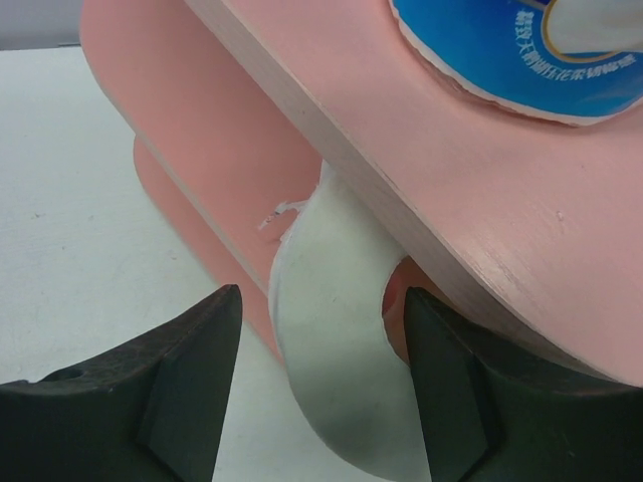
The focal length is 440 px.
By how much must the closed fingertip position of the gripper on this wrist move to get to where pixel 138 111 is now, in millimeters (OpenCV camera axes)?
(-117, -101, 130)

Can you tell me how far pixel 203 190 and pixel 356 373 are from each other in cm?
17.5

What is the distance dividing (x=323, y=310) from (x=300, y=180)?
168 millimetres

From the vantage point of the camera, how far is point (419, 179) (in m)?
0.102

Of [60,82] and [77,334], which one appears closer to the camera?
[77,334]

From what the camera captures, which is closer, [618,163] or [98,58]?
[618,163]

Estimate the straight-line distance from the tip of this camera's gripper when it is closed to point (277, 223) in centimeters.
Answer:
13.1

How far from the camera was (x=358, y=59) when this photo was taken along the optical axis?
11.0cm

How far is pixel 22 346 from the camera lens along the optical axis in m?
0.391

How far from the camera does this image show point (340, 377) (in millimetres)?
134

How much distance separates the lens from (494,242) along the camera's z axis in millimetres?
100

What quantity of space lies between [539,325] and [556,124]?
0.181ft

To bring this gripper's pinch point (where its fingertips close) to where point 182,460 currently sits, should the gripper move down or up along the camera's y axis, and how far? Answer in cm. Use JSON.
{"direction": "down", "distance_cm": 2.7}

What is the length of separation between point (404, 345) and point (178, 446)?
0.248 ft

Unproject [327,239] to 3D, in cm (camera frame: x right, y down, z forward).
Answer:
(0.2, 0.0, 13.1)

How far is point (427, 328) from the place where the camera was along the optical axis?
0.371 ft

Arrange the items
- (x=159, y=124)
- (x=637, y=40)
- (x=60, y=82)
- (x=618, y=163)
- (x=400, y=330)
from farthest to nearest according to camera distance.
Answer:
(x=60, y=82)
(x=159, y=124)
(x=400, y=330)
(x=618, y=163)
(x=637, y=40)

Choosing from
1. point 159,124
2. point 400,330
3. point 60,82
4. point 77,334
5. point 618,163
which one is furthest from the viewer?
point 60,82

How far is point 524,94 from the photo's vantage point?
0.104 meters

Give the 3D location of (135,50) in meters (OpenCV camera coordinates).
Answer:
(-0.126, -0.129, 0.294)

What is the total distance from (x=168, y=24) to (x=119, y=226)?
217mm

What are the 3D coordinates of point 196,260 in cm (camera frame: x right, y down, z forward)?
(-12.6, 2.0, 44.5)

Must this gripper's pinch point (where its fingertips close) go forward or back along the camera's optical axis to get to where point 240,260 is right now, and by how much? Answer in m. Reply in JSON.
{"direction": "forward", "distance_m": 0.122}

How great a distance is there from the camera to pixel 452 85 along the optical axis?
0.365 feet

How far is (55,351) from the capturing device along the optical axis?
1.292 ft

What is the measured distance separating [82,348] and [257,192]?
0.251 metres

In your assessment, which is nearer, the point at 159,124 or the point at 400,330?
the point at 400,330
